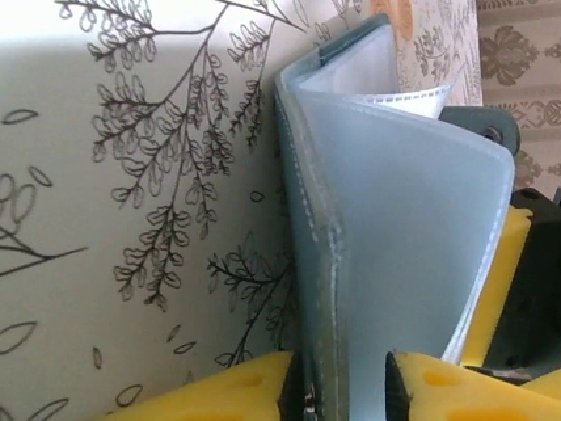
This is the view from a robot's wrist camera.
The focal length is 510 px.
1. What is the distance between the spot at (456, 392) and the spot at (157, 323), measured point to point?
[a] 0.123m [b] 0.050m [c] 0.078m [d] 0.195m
b
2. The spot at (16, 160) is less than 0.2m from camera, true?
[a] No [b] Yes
b
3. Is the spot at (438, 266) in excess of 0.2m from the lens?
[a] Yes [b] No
b
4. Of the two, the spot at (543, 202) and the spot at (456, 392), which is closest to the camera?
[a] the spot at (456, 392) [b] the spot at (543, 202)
a
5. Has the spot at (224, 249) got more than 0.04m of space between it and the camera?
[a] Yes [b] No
a
